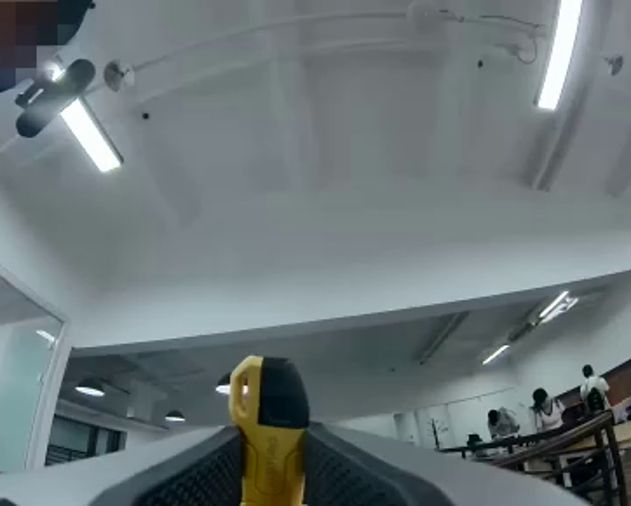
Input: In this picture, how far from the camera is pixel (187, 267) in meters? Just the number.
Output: 2.41
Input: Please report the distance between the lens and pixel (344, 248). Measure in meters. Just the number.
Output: 2.37
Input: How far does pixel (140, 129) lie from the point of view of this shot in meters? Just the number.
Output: 2.12
